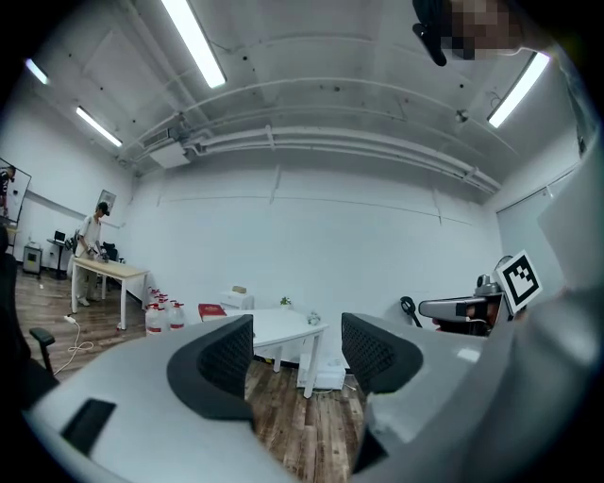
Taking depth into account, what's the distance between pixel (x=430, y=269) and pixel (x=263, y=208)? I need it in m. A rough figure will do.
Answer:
2.5 m.
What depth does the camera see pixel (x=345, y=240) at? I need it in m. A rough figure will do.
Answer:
1.7 m.
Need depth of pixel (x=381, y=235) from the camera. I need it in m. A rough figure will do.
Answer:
1.7 m.
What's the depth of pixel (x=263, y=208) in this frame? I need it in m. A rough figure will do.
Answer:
1.9 m.
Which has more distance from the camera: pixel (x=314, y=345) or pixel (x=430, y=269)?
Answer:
Pixel (x=430, y=269).
